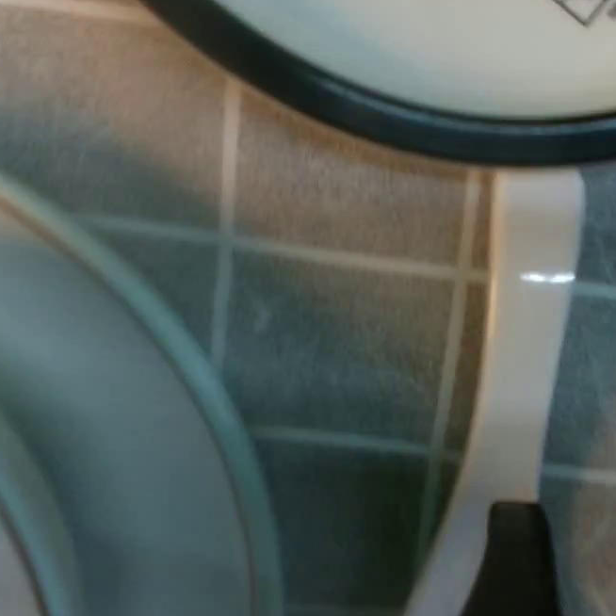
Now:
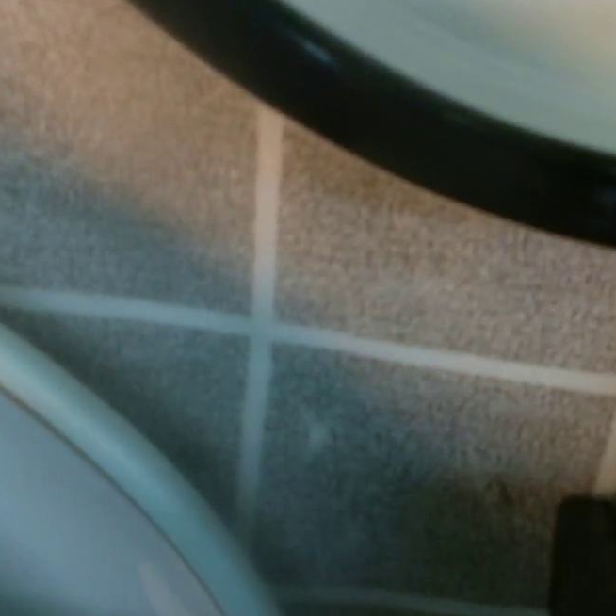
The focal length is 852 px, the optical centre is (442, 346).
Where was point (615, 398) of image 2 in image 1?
[452, 282]
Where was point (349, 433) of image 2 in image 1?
[283, 310]
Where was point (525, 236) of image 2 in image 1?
[390, 176]
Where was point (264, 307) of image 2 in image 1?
[227, 224]
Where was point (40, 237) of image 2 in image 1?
[87, 178]
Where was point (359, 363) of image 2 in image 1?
[288, 261]
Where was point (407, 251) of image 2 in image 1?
[317, 185]
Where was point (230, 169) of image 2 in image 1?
[208, 134]
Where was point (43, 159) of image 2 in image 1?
[92, 128]
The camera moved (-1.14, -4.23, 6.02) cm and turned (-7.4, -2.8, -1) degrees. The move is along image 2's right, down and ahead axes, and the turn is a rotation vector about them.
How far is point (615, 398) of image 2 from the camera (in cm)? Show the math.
Match in image 1: (452, 282)
Lens distortion: small
Corrected for the turn = (452, 282) rotated by (7.4, 2.8, 1) degrees = (496, 170)
Shift in y = 170 - 398 = -228 px
Pixels from centre = 170 - 346 = -176 px
Depth = (focal length · move down - pixels from centre · move ahead) / shift = (852 · (-4.23) - (-176) · 6.02) / (-228) = (-3603.96 - (-1059.52)) / (-228) = -2544.44 / (-228) = 11.2 cm
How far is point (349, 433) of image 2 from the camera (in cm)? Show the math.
Match in image 1: (283, 310)
Lens distortion: small
Corrected for the turn = (283, 310) rotated by (7.4, 2.8, 1) degrees = (325, 197)
Shift in y = 197 - 433 = -236 px
Pixels from centre = 197 - 346 = -149 px
Depth = (focal length · move down - pixels from centre · move ahead) / shift = (852 · (-4.23) - (-149) · 6.02) / (-236) = (-3603.96 - (-896.98)) / (-236) = -2706.98 / (-236) = 11.5 cm
